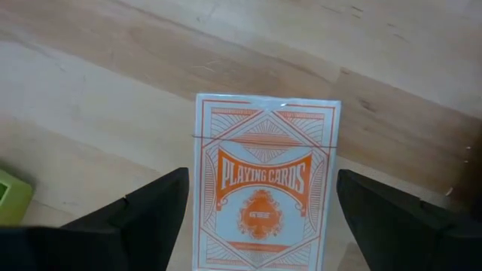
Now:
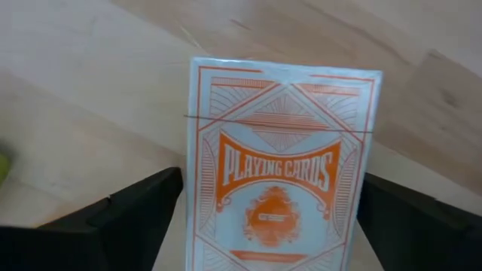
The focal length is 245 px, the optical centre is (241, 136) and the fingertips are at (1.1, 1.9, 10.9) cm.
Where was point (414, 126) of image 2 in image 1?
[342, 129]
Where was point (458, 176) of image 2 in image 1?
[386, 167]
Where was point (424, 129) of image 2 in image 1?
[350, 130]
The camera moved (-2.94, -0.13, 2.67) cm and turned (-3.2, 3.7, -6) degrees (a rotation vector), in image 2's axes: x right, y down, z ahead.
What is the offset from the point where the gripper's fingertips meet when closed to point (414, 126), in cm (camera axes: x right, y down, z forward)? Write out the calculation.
Match in image 1: (342, 129)
Lens distortion: small
Corrected for the turn = (342, 129) rotated by (3.2, -3.7, 6) degrees = (325, 125)
Shift in x = 325 - 414 = -89 px
Pixels from centre = 325 - 241 = 84 px
Depth = (focal length * move right - pixels from centre * move ahead) / shift = (245 * (-2.94) - 84 * 2.67) / (-89) = (-720.3 - 224.28) / (-89) = -944.58 / (-89) = 10.6 cm
Right of the camera = (x - centre x) * depth / focal length = (414 - 241) * 10.6 / 245 = 7.5 cm
Down from the camera = (y - centre y) * depth / focal length = (126 - 136) * 10.6 / 245 = -0.4 cm
Offset = (right, down, depth) - fingertips = (7.5, -0.4, 10.6) - (1.1, 1.9, 10.9) = (6.4, -2.3, -0.3) cm
Would the fingertips close on that exact spot? no
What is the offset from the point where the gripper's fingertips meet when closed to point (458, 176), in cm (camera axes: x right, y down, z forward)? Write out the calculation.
Match in image 1: (386, 167)
Lens distortion: small
Corrected for the turn = (386, 167) rotated by (3.2, -3.7, 6) degrees = (361, 166)
Shift in x = 361 - 458 = -97 px
Pixels from centre = 361 - 241 = 120 px
Depth = (focal length * move right - pixels from centre * move ahead) / shift = (245 * (-2.94) - 120 * 2.67) / (-97) = (-720.3 - 320.4) / (-97) = -1040.7 / (-97) = 10.7 cm
Right of the camera = (x - centre x) * depth / focal length = (458 - 241) * 10.7 / 245 = 9.5 cm
Down from the camera = (y - centre y) * depth / focal length = (176 - 136) * 10.7 / 245 = 1.7 cm
Offset = (right, down, depth) - fingertips = (9.5, 1.7, 10.7) - (1.1, 1.9, 10.9) = (8.4, -0.2, -0.2) cm
Would the fingertips close on that exact spot? no
